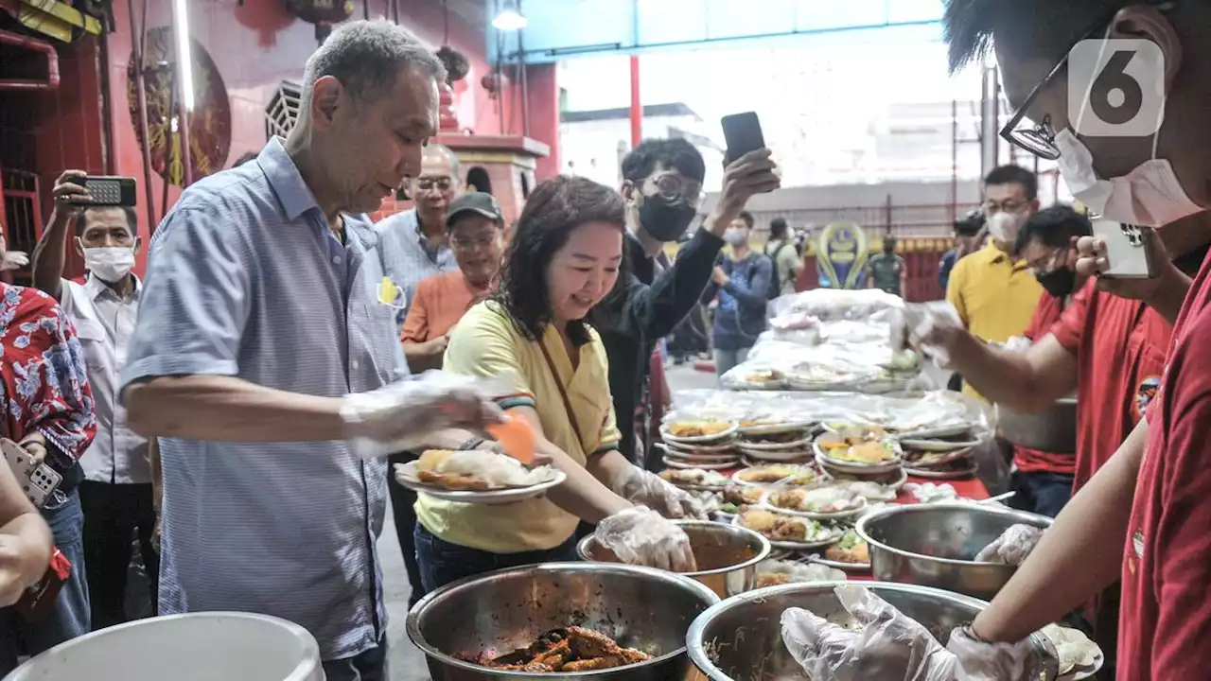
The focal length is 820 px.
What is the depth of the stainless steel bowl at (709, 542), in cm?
168.4
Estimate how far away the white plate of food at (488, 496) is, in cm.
166.6
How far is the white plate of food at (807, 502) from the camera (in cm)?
224.8
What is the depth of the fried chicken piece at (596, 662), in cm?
118.2
